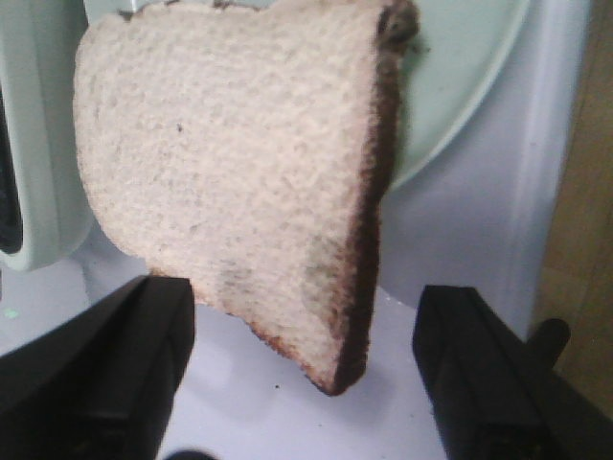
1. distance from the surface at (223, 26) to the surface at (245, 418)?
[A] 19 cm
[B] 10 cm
A
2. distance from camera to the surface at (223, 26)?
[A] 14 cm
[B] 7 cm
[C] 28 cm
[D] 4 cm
A
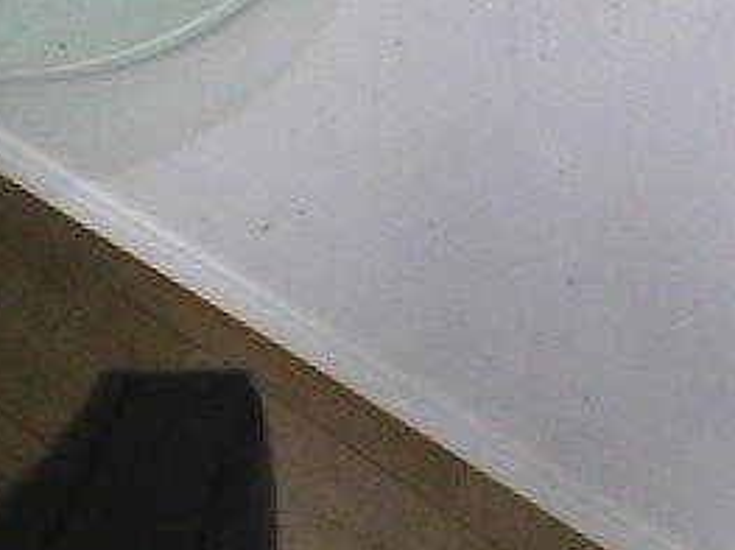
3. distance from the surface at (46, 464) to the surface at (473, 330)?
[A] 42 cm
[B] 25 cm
B
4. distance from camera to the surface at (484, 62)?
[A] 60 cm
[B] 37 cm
B
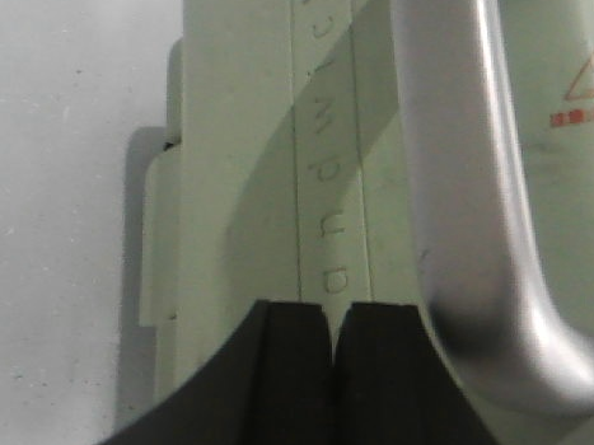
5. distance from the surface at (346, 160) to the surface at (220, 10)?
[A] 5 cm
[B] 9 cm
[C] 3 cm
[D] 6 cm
B
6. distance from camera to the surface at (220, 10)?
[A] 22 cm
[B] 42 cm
A
